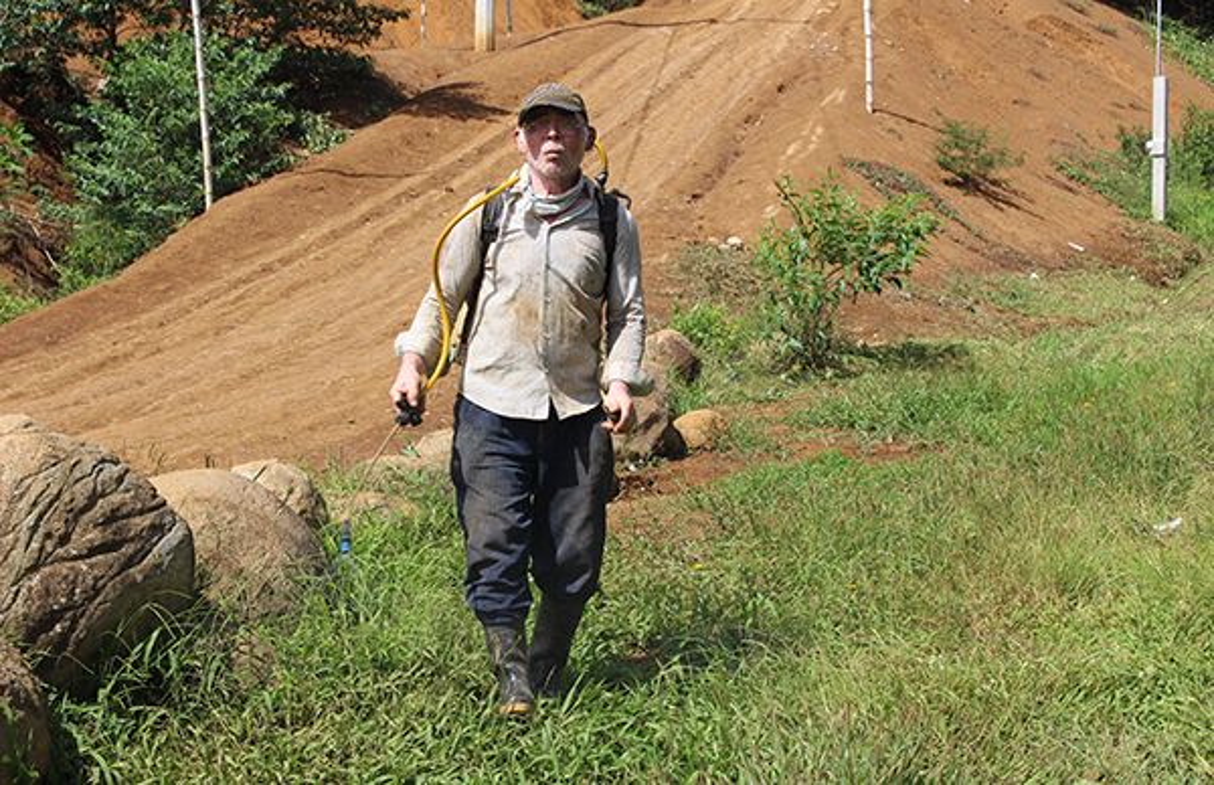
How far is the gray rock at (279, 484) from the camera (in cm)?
513.3
